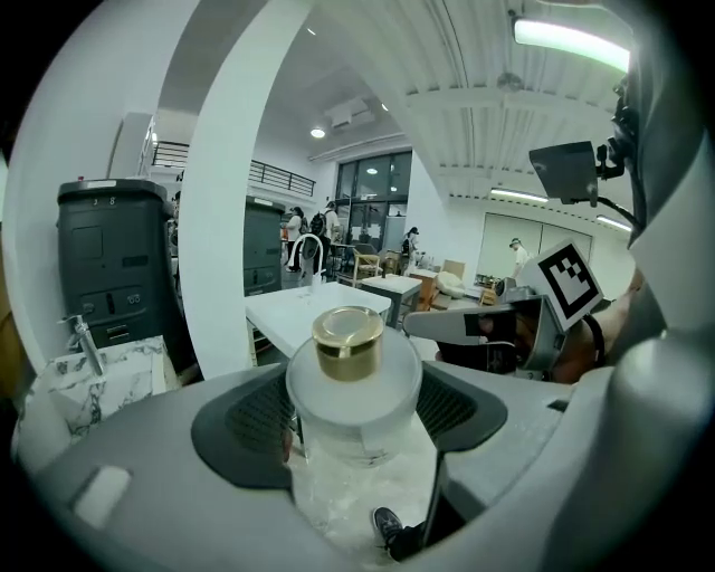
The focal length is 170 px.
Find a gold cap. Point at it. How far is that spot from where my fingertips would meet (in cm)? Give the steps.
Where the fingertips would meet: pixel (368, 360), depth ≈ 11.0 cm
Gold cap: pixel (349, 332), depth ≈ 6.3 cm
Forward = object depth − fingertip depth = 6.3 − 11.0 = -4.7 cm
Right of the fingertips ≈ -1.1 cm
Down from the fingertips ≈ -3.4 cm
Straight-line distance = √(forward² + right² + down²) = √((-4.7)² + (-1.1)² + (-3.4)²) = 5.9 cm
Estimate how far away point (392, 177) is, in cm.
529.6
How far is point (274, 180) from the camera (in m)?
5.243
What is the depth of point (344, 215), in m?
6.621
